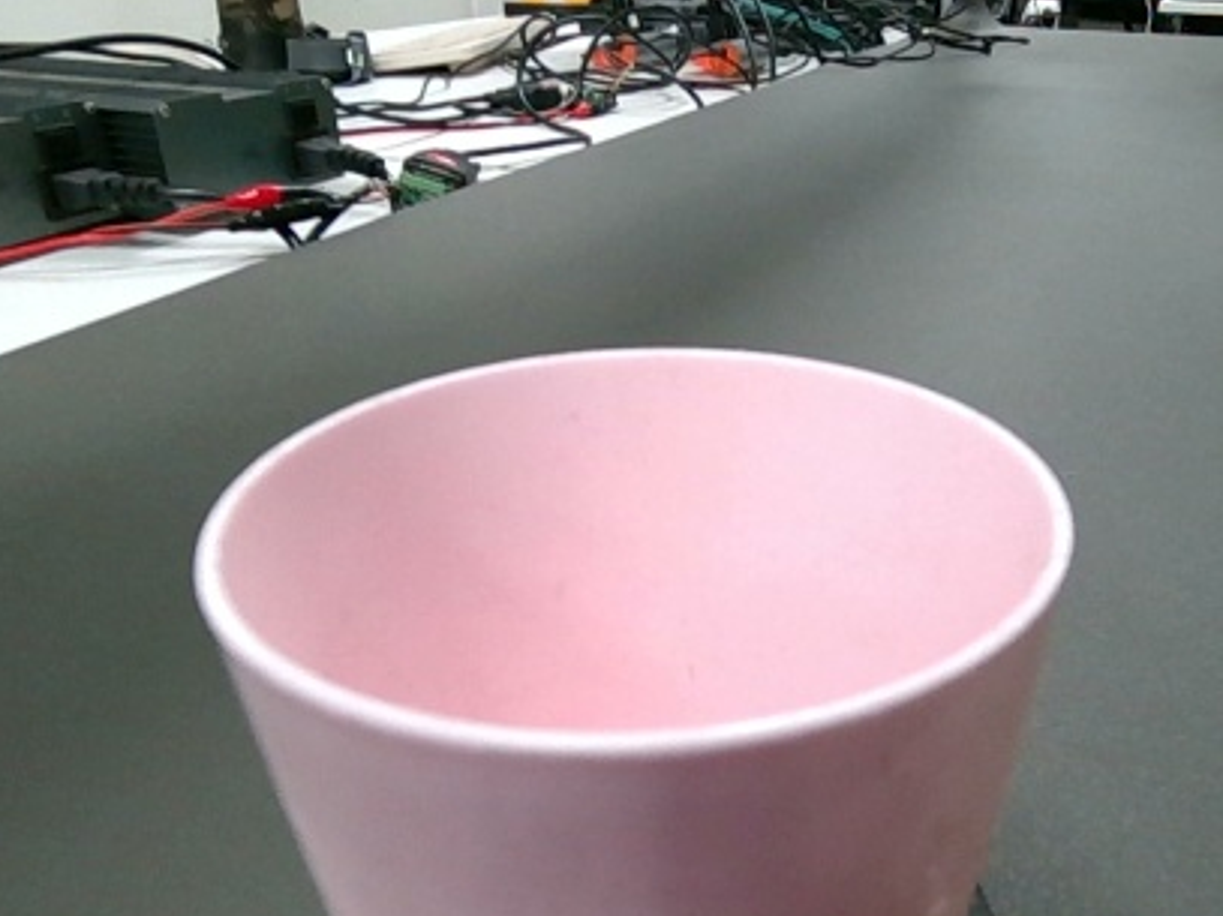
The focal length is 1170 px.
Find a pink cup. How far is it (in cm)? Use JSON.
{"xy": [638, 656], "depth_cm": 14.9}
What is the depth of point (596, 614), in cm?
14.6
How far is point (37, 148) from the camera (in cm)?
50.8
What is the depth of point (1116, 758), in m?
0.20
